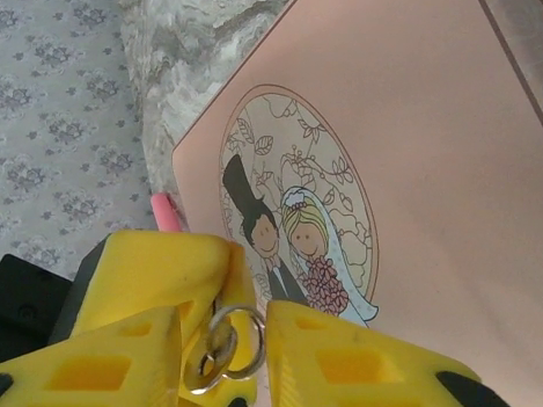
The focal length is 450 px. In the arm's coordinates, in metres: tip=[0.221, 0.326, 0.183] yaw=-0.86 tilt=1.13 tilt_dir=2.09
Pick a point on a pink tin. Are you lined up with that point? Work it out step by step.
Pink tin: pixel (426, 167)
Where the gripper would land if it went straight down: (472, 245)
Offset right in the picture ≈ -0.018 m
Offset up in the picture ≈ 0.018 m
Picture right, in the arm's axes = (cos(yaw), sin(yaw)) = (cos(-0.86), sin(-0.86)) = (0.652, -0.758)
Picture up, in the arm's axes = (-sin(yaw), cos(yaw)) = (0.758, 0.652)
Move = offset right × picture right + offset up × picture up = -0.018 × (0.652, -0.758) + 0.018 × (0.758, 0.652) = (0.002, 0.025) m
Target = tip + move = (0.221, 0.326) + (0.002, 0.025) = (0.223, 0.351) m
Length of the move = √(0.002² + 0.025²) = 0.025 m
Lined up (within 0.02 m)? 0.025 ≥ 0.02, so no
